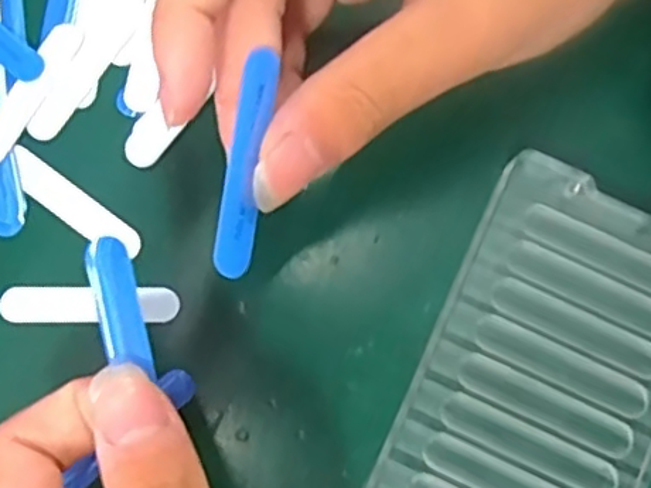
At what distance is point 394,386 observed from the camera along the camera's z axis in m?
0.236

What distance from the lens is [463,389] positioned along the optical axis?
226mm

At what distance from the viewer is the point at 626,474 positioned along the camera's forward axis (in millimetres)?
225

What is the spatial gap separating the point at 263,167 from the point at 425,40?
0.045m

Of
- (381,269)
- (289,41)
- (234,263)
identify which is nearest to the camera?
(234,263)

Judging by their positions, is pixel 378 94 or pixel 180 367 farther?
pixel 180 367

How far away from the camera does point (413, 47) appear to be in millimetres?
179

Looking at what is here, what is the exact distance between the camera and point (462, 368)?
227mm

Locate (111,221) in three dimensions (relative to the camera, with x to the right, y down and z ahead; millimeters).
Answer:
(-64, -7, 237)

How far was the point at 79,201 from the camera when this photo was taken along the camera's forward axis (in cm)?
23.7

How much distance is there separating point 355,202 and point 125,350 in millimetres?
87

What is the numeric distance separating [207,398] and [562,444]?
0.099m

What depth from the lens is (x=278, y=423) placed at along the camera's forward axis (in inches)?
9.15

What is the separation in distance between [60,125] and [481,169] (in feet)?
0.423

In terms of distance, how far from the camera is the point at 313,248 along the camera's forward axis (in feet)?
0.790

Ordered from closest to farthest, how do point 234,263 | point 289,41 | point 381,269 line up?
point 234,263 < point 289,41 < point 381,269

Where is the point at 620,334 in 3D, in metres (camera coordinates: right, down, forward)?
(0.083, 0.025, 0.233)

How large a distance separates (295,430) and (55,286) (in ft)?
0.265

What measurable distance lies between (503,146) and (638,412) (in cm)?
8.6

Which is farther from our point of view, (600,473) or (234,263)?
(600,473)

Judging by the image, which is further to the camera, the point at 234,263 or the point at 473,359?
the point at 473,359

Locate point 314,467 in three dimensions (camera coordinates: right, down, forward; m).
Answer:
(-0.003, 0.064, 0.231)

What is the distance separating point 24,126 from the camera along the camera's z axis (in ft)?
0.785
